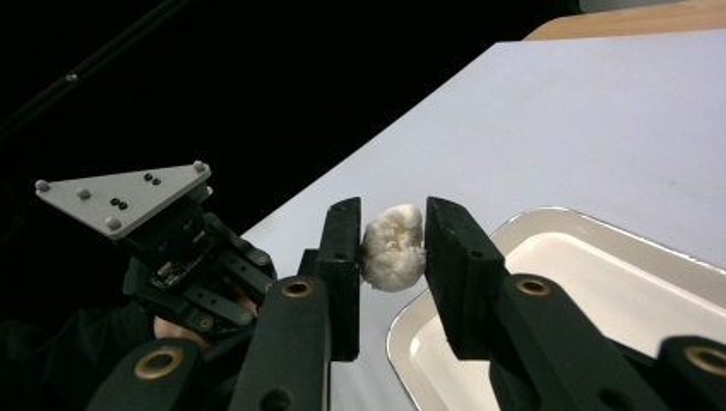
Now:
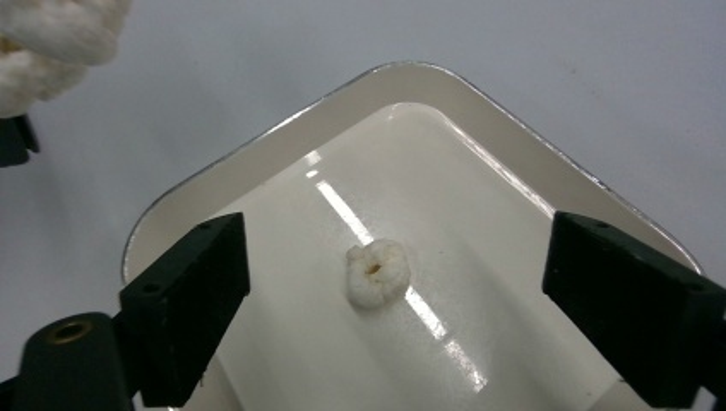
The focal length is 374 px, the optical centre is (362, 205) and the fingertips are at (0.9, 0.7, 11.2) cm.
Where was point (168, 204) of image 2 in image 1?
[406, 313]
